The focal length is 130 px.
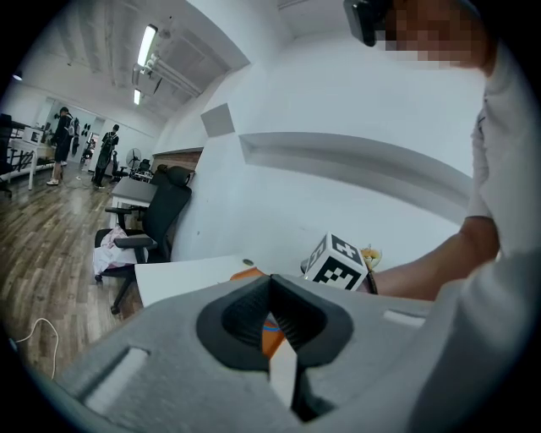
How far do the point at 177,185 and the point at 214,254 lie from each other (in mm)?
653

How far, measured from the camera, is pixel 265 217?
30.55 inches

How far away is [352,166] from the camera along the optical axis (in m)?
0.562

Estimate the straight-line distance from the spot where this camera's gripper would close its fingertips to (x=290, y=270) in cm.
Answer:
60.2

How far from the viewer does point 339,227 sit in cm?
56.3

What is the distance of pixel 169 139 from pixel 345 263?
12.201ft

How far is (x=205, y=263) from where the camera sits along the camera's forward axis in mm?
513

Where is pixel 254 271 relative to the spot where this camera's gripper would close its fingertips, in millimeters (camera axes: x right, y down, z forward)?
(-77, 168, 366)

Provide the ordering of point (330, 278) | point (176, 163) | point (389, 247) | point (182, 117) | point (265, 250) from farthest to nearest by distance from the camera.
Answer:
point (182, 117), point (176, 163), point (265, 250), point (389, 247), point (330, 278)

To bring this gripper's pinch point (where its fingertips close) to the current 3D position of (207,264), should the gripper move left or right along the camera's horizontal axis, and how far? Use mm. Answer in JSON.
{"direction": "left", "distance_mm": 294}

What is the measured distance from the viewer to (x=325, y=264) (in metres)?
0.154

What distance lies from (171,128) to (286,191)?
4.006 meters

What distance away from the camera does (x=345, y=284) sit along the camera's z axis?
146mm

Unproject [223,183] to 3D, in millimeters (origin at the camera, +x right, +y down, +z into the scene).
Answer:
(-331, -220, 836)

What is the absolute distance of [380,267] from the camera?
443mm

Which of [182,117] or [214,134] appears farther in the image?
[182,117]

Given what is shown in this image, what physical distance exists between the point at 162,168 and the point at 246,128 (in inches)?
101.21

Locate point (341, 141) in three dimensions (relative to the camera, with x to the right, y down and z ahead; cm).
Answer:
(31.6, -33.4, 49.2)

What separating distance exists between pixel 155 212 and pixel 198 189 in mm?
465

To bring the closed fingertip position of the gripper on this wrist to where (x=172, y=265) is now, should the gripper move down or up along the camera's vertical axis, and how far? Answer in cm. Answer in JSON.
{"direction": "down", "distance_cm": 14.1}

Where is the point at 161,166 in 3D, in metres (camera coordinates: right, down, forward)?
(-2.366, -1.054, 2.156)

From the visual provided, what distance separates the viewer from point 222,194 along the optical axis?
859 millimetres

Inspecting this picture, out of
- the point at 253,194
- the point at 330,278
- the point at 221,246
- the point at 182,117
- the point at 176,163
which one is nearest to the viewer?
the point at 330,278

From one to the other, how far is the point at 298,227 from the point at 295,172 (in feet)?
1.048

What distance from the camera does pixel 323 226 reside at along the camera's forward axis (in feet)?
1.974

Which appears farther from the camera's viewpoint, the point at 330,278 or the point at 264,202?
the point at 264,202

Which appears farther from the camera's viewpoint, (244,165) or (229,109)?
(244,165)
